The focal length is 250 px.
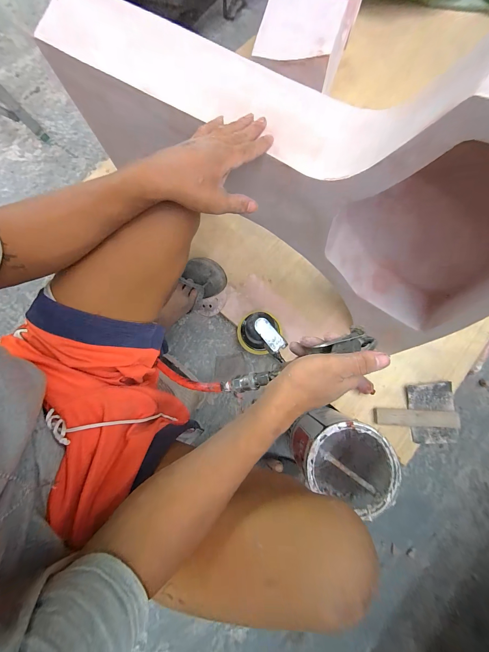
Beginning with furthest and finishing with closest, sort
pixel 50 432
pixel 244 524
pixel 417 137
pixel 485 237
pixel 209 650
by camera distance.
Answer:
1. pixel 209 650
2. pixel 485 237
3. pixel 50 432
4. pixel 244 524
5. pixel 417 137

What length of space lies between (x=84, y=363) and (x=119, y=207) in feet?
0.73

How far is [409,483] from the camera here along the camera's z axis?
2.141 feet

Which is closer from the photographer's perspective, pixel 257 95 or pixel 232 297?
pixel 257 95

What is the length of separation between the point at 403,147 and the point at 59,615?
18.69 inches

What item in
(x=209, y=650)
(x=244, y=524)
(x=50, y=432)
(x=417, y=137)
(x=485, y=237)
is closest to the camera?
(x=417, y=137)

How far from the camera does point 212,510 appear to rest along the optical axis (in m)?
0.26

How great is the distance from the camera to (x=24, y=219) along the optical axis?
281 mm

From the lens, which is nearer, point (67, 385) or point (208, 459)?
point (208, 459)

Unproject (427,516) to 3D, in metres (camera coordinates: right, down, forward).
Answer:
(0.462, 0.482, 0.643)

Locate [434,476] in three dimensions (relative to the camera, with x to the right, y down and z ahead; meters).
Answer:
(0.494, 0.391, 0.661)

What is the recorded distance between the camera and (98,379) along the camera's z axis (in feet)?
1.28

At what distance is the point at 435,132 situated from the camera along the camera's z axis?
0.22 meters

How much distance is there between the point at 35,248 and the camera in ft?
0.95

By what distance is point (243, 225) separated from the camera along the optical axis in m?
0.78

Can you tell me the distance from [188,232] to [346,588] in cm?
44.3

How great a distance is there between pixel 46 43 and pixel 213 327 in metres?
0.60

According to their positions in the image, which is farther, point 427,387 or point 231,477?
point 427,387

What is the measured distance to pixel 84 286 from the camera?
0.34m

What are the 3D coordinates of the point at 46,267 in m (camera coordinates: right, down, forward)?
(-0.243, -0.072, 0.314)

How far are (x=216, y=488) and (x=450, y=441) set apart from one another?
2.214 ft

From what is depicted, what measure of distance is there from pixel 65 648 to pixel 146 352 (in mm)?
308

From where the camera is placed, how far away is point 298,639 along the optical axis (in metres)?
0.57
